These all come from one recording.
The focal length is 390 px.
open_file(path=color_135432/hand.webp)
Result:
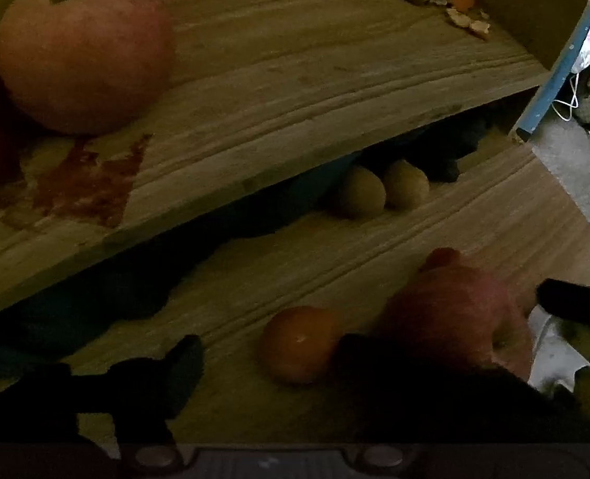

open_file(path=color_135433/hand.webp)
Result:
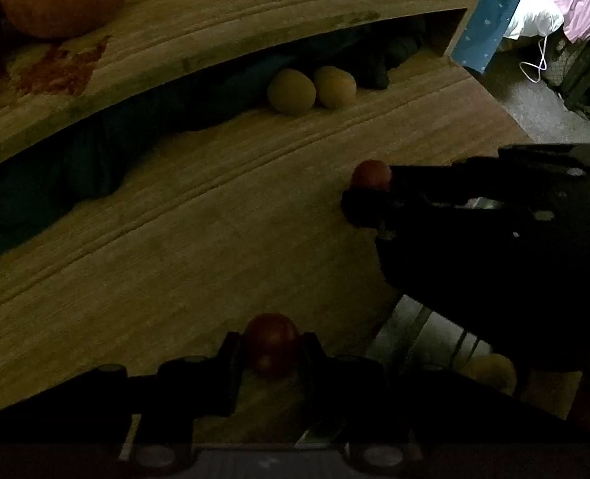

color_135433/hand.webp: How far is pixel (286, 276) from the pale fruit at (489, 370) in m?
Roughly 0.107 metres in a straight line.
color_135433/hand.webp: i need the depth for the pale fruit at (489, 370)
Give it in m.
The depth is 0.156 metres.
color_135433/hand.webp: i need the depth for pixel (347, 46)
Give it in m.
Roughly 0.225 metres.
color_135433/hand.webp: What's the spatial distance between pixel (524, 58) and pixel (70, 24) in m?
Looks like 1.973 metres.
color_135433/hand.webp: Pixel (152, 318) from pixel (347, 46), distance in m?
My estimate is 0.196 metres.
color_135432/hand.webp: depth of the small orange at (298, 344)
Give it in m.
0.147 metres, roughly.
